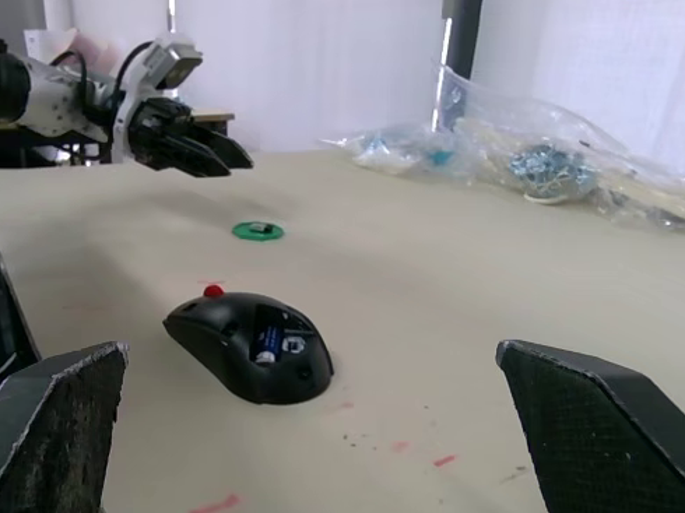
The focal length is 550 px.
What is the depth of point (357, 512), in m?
0.208
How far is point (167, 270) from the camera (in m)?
0.430
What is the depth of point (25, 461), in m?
0.063
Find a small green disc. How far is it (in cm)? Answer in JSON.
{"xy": [262, 231], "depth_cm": 51.3}
